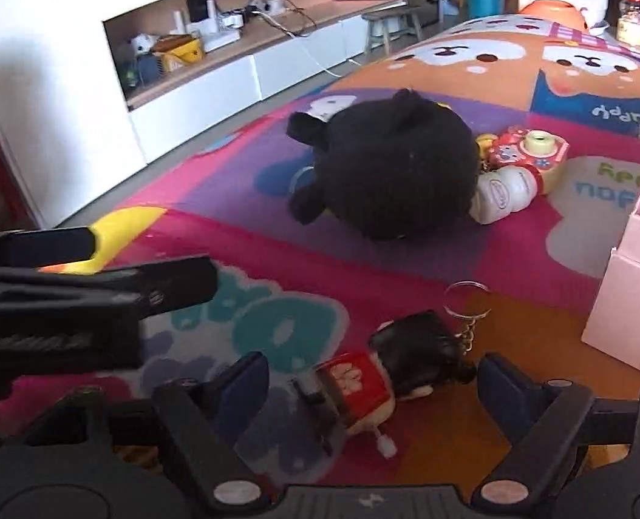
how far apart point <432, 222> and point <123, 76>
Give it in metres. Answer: Just about 1.573 metres.
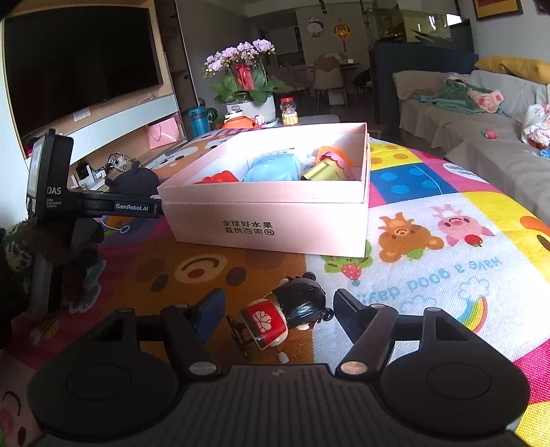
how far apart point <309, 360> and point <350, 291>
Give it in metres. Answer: Just about 0.062 metres.
